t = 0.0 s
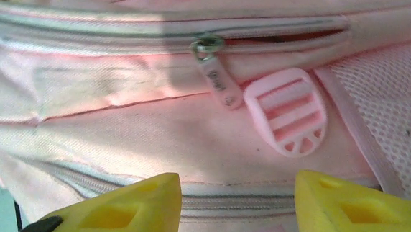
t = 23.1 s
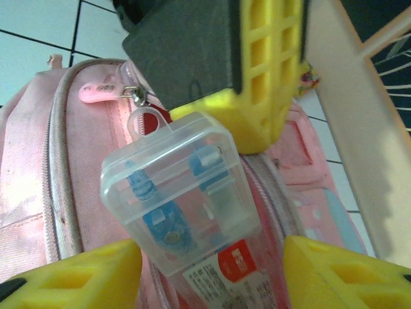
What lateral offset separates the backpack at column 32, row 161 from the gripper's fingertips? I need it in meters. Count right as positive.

-0.10

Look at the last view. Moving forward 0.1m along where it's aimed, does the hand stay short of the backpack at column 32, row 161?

No

